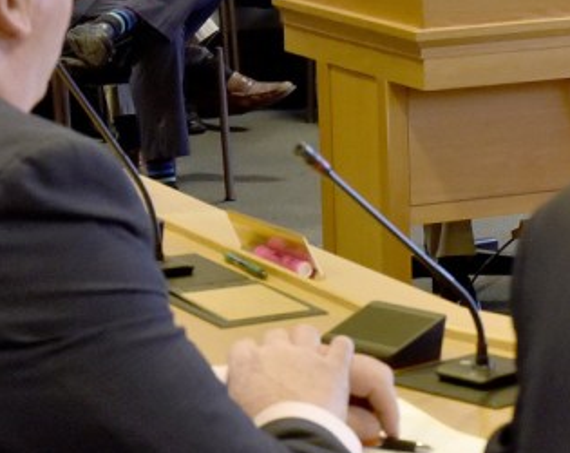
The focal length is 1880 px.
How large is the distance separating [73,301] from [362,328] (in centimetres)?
80

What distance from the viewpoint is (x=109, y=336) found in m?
1.34

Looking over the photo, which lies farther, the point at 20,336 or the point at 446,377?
the point at 446,377

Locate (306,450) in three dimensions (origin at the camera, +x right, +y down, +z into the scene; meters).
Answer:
(0.02, 0.18, 1.52)

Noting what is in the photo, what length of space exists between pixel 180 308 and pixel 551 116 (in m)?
1.69

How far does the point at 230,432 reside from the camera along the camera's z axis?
54.5 inches

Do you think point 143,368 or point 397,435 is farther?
point 397,435

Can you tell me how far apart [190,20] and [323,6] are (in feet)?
5.83

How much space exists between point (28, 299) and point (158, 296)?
12 centimetres

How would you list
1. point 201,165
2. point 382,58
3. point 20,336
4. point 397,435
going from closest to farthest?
point 20,336
point 397,435
point 382,58
point 201,165

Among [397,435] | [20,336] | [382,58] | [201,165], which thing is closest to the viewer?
[20,336]

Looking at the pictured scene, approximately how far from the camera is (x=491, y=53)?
365cm

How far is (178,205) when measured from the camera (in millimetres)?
2927

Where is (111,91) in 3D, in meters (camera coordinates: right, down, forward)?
(-0.56, -0.44, 6.16)

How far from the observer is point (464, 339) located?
2.15 m

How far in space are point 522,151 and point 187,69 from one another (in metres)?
2.70

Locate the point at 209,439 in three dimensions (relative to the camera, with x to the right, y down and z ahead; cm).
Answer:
(-5, 15, 136)

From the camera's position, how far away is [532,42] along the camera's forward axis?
368cm

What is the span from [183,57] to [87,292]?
4506 mm

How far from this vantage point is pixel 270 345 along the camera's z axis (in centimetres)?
173

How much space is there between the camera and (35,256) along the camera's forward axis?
4.33 ft

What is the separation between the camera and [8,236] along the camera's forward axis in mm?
1314

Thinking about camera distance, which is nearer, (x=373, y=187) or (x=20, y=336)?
(x=20, y=336)
